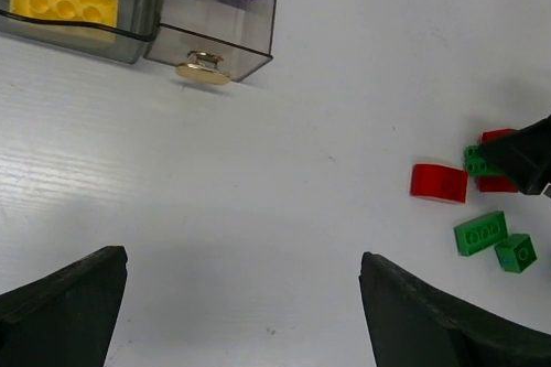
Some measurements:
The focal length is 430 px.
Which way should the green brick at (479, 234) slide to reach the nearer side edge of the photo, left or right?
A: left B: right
B
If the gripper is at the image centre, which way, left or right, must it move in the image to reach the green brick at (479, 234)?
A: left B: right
B
